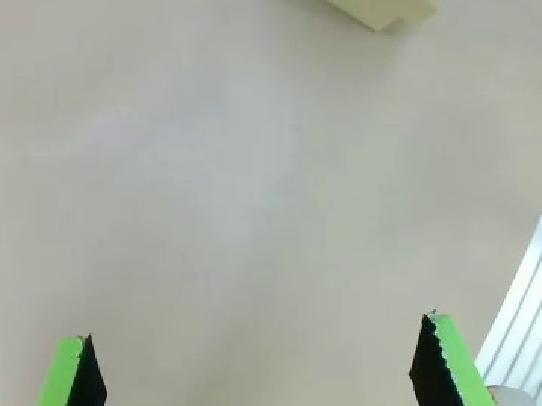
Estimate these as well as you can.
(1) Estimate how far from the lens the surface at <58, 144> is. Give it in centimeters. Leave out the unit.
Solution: 31.9
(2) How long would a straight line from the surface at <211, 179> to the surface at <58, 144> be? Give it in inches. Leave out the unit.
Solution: 3.9
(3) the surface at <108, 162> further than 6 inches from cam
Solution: Yes
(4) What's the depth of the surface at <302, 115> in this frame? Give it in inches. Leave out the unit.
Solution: 14.1
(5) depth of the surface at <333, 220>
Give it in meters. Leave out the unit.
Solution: 0.362
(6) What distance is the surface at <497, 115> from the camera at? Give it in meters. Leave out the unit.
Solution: 0.399
